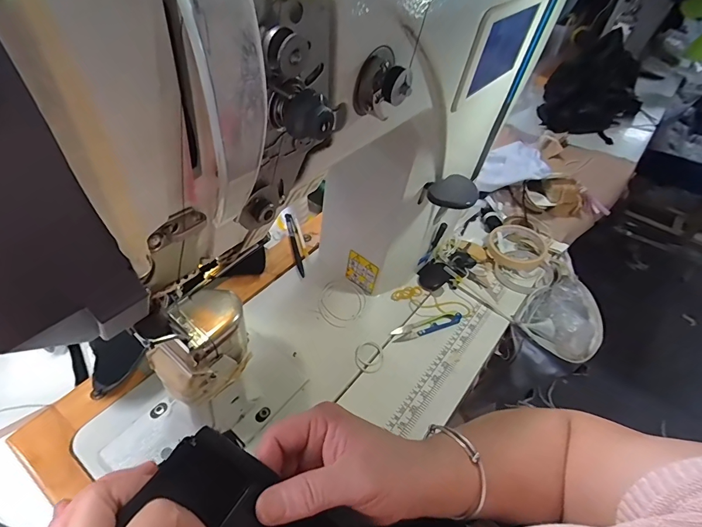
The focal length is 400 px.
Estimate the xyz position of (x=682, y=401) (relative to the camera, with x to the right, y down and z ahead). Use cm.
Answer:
(107.3, 44.7, 128.4)

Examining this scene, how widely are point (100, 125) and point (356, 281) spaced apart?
0.457 meters

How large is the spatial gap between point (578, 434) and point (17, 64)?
1.372 ft

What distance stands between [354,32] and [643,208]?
213.7cm

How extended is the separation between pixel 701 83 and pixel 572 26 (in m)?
0.455

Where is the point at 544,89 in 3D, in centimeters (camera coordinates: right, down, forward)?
(50.1, -45.0, 102.7)

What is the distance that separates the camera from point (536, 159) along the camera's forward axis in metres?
0.732

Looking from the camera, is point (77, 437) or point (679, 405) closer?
point (77, 437)

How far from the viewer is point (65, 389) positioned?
18.45 inches

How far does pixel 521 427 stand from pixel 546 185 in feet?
1.701

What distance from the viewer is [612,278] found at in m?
1.636

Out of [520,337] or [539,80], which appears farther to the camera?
[539,80]

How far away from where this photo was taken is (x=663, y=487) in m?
0.244

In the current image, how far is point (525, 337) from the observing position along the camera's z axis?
559mm

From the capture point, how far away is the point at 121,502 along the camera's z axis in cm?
18.7

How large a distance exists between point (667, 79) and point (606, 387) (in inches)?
38.47

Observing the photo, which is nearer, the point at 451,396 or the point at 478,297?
the point at 451,396

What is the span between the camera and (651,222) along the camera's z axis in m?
1.817

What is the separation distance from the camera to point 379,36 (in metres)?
0.223

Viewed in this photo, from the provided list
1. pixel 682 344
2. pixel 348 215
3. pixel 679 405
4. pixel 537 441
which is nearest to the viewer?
pixel 537 441

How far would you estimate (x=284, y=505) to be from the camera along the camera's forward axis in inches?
8.29

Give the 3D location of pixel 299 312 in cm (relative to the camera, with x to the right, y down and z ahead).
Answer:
(-6.9, 6.6, 53.3)

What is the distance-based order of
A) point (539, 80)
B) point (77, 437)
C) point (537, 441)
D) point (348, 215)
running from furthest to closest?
point (539, 80), point (348, 215), point (77, 437), point (537, 441)
